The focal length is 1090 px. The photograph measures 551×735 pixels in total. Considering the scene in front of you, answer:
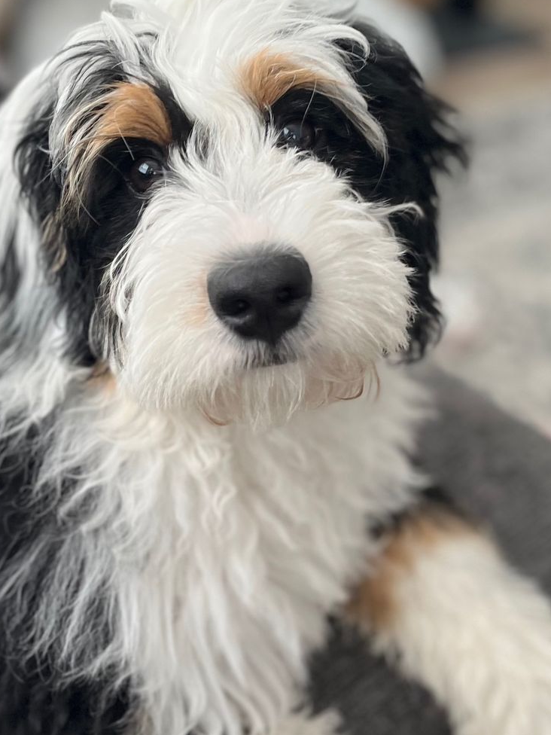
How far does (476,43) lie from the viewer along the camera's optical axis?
3.85 metres

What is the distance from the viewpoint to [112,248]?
882 millimetres

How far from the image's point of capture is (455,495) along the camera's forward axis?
1.30 metres

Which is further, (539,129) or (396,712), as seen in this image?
(539,129)

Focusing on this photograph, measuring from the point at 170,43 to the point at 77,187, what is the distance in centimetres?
14

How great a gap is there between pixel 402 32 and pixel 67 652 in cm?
241

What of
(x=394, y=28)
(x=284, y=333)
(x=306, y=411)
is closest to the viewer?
(x=284, y=333)

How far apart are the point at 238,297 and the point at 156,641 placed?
0.34 meters

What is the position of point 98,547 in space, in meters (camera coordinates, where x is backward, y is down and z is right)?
(-0.97, 0.15, -0.16)

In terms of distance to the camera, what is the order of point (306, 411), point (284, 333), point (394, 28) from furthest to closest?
point (394, 28) > point (306, 411) > point (284, 333)

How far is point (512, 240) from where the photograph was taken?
280 cm

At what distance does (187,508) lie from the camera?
38.3 inches

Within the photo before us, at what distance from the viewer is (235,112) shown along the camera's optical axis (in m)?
0.86

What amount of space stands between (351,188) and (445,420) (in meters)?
0.53

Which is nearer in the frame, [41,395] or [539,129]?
[41,395]

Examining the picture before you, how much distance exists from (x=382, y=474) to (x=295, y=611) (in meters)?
0.16

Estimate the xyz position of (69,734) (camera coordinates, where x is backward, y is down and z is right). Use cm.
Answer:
(-96, 30, -17)

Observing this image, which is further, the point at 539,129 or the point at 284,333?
the point at 539,129

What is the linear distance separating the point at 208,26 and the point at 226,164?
4.4 inches

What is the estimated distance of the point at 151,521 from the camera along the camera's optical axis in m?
0.97

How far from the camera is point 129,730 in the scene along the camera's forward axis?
97cm

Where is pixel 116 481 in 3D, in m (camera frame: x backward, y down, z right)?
(-0.96, 0.10, -0.14)

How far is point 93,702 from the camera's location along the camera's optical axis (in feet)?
3.17
